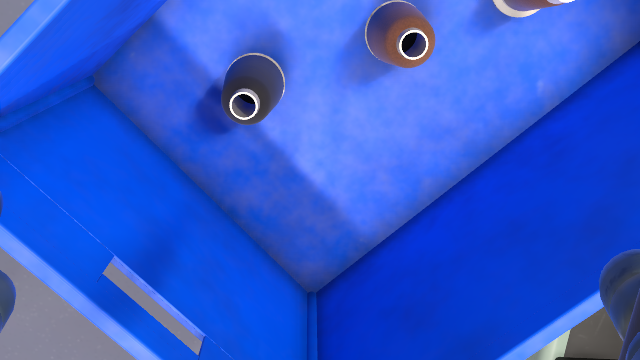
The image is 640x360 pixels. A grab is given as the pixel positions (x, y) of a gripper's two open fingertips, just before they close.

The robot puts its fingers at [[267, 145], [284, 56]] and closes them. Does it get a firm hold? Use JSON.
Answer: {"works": false, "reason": "slips"}

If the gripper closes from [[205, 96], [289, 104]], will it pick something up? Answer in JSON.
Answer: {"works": true}

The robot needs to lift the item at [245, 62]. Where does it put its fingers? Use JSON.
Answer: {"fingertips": [[216, 75], [282, 109]]}

